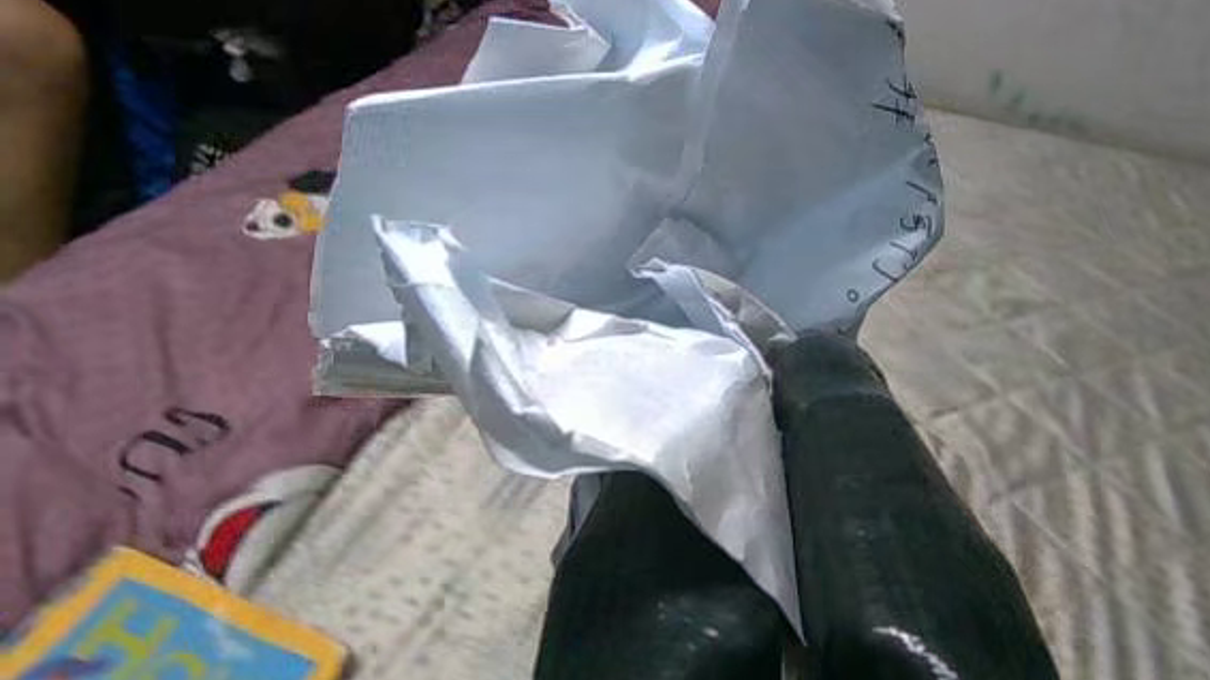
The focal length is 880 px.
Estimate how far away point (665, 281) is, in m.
0.10
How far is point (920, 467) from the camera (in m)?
0.07
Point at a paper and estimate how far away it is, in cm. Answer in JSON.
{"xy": [571, 240], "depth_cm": 10.2}
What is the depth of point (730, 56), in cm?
10.0
